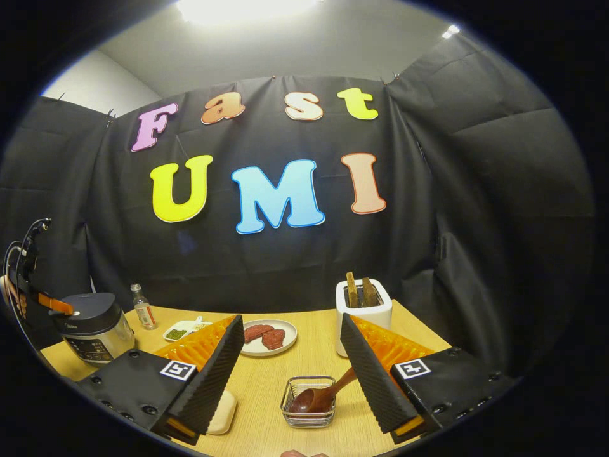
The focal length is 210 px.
the bottle at (x=143, y=308) observed depth ... 19 inches
lens-to-small divided dish at (x=183, y=329) distance ... 20 inches
the white toaster at (x=366, y=313) vs the surface at (x=328, y=212) nearer ... the white toaster at (x=366, y=313)
depth reading for the surface at (x=264, y=134) ... 31 inches
shallower of the surface at (x=155, y=148) and the surface at (x=321, y=105) ... the surface at (x=155, y=148)
range to the surface at (x=317, y=196) ... 32 inches
distance from the small divided dish at (x=183, y=329) to the white toaster at (x=366, y=313) ... 23 inches
the surface at (x=278, y=296) depth estimate ... 30 inches
